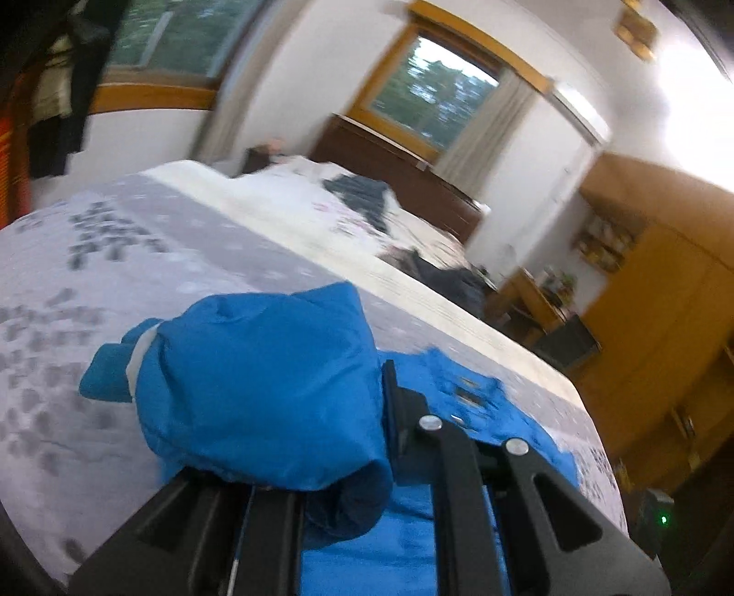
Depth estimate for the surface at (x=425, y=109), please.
2.24 m
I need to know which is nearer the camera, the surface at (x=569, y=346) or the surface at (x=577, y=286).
The surface at (x=569, y=346)
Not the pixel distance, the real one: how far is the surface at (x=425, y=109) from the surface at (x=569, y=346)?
2.45 m
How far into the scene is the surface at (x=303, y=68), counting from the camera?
1.67 m
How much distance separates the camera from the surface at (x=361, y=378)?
0.08 m
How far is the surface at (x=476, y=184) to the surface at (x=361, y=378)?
2.82 m
